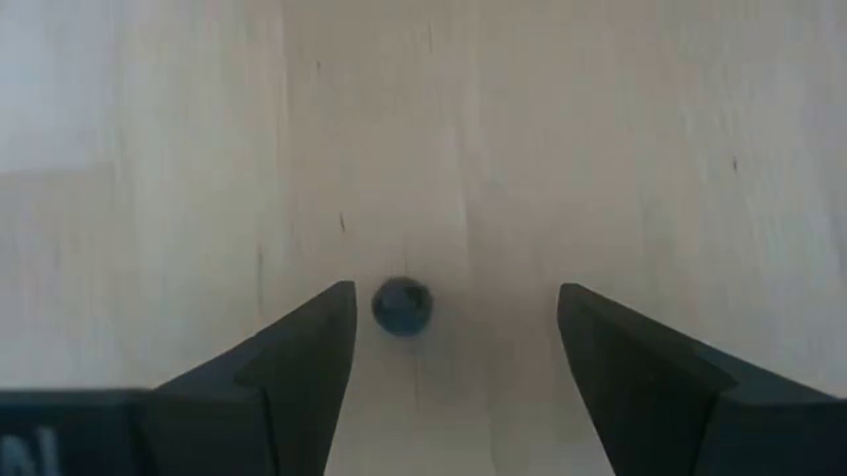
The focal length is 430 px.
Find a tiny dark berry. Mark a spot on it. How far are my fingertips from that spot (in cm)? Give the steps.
Where the fingertips would meet: pixel (465, 309), depth: about 10.9 cm
Tiny dark berry: pixel (401, 307), depth: about 11.3 cm
Ahead = object depth - fingertip depth = 11.3 - 10.9 = 0.4 cm
Right of the fingertips: about -1.6 cm
Down from the fingertips: about 0.0 cm
Total distance = sqrt(ahead^2 + right^2 + down^2) = sqrt(0.4^2 + (-1.6)^2 + 0.0^2) = 1.6 cm
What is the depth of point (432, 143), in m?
0.118
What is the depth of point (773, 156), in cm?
11.3
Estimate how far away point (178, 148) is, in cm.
12.2
